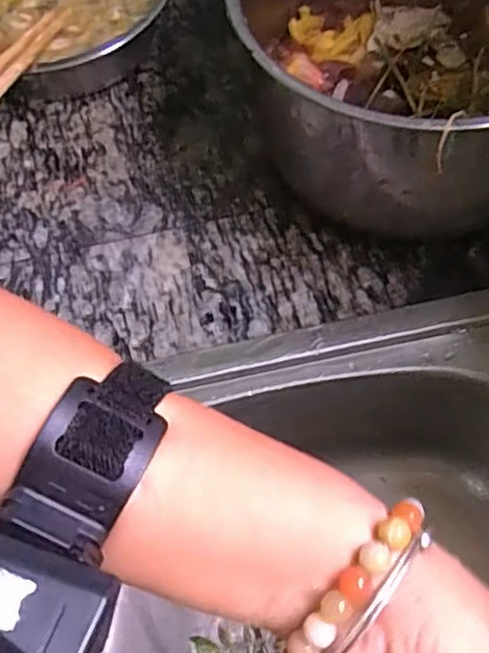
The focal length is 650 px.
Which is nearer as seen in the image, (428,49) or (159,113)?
(428,49)

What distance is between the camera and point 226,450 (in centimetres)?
22.6

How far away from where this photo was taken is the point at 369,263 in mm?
438

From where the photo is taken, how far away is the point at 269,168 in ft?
1.555

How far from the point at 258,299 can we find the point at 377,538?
0.817 feet

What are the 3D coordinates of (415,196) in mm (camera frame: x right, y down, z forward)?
(114, -86, 428)

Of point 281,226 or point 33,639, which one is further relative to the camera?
point 281,226

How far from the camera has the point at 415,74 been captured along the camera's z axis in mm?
433

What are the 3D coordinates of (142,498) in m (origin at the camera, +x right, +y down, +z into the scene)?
(-0.033, 0.056, 0.216)

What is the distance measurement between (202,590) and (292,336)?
21.6 centimetres

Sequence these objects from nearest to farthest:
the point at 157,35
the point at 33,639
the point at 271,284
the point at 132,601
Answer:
the point at 33,639 < the point at 271,284 < the point at 132,601 < the point at 157,35

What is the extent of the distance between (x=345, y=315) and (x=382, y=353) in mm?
35

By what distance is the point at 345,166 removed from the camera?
0.446 meters

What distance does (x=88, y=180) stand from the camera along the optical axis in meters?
0.495

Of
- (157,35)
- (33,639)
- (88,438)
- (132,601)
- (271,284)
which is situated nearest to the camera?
(33,639)

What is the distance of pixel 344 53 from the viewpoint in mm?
458

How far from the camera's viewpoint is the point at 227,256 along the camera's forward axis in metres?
0.453

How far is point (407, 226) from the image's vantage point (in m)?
0.432

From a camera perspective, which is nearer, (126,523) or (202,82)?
(126,523)

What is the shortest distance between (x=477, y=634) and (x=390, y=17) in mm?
410

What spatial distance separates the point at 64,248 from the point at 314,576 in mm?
328

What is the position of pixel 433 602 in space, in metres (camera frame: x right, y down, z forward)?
(0.057, 0.084, 0.196)

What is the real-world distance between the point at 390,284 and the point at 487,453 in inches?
5.34
